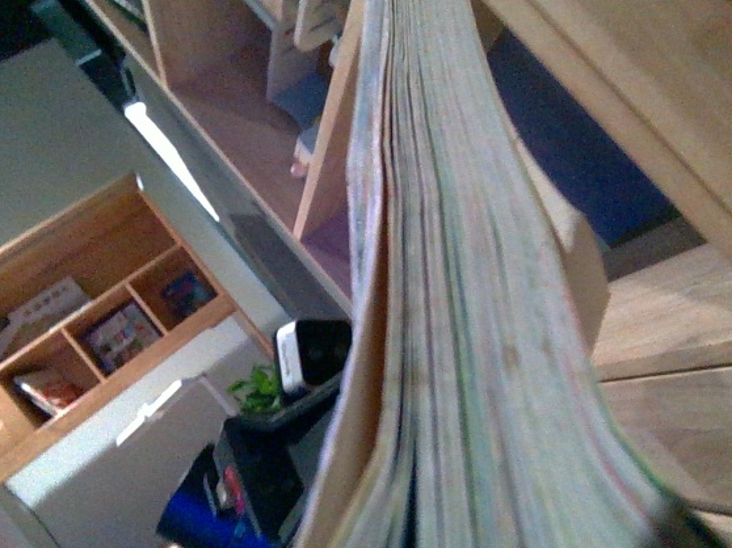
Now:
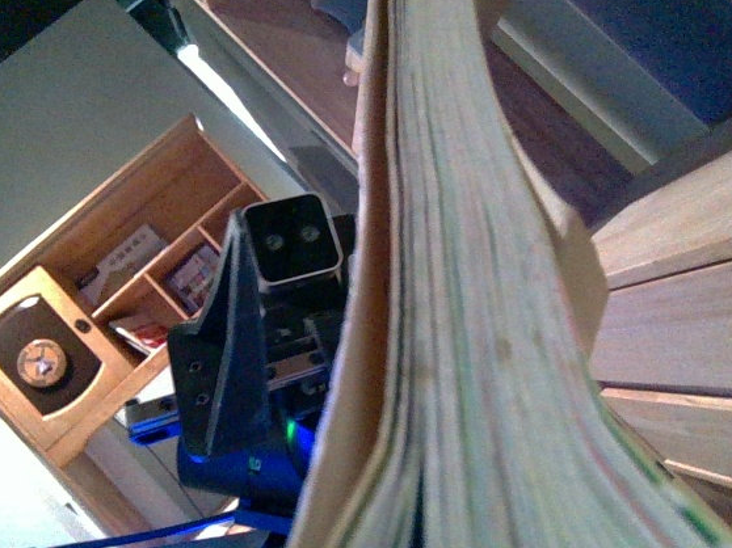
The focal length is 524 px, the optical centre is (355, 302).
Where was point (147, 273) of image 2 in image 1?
[64, 328]
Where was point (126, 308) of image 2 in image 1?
[35, 363]
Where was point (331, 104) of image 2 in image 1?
[276, 190]
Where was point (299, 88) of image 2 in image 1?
[248, 172]
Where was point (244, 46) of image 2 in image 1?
[198, 127]
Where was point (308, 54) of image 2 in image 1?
[259, 142]
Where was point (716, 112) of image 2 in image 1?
[615, 235]
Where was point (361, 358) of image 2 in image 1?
moved
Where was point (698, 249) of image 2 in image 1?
[596, 367]
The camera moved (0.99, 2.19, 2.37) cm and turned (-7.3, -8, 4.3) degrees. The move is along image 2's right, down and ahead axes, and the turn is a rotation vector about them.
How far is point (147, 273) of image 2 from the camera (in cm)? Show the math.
Same point in image 1: (64, 328)
Lens distortion: small
With the camera's turn undone = (64, 328) rotated by (7.3, 8, -4.3) degrees = (154, 279)
Parallax in x = 154 - 147 = 7 px, too small to triangulate
Depth by eye ≈ 165.8 cm
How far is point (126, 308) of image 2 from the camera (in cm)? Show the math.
Same point in image 1: (35, 363)
Lens distortion: small
With the camera's turn undone = (35, 363) rotated by (7.3, 8, -4.3) degrees = (133, 313)
Parallax in x = 133 - 126 = 7 px, too small to triangulate
Depth by eye ≈ 170.2 cm
